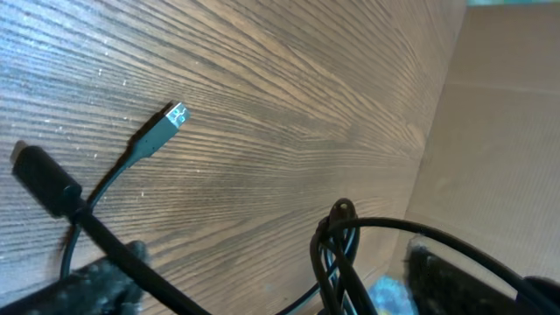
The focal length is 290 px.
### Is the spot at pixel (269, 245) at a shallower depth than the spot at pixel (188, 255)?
no

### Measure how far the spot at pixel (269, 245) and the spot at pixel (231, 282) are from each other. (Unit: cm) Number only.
5.6

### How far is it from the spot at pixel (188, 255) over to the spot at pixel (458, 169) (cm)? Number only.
78.1

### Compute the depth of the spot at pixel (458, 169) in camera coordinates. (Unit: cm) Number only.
77.1

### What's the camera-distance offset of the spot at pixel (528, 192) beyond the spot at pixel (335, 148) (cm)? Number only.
30.3

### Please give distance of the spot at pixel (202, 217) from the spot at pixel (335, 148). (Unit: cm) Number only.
21.0

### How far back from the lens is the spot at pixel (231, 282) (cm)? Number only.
27.9

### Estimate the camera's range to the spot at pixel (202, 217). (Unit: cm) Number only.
22.7

